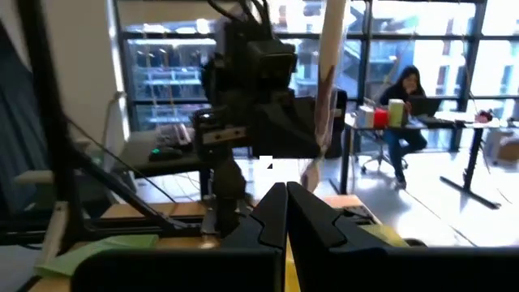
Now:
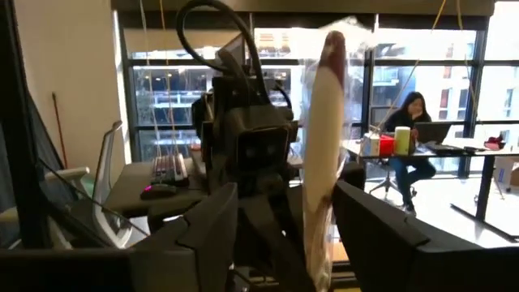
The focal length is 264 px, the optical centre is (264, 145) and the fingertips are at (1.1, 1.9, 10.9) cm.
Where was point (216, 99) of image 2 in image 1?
[227, 42]
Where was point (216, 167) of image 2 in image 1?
[228, 102]
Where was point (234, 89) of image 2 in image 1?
[241, 32]
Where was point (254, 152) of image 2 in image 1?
[266, 75]
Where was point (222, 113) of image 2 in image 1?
[234, 51]
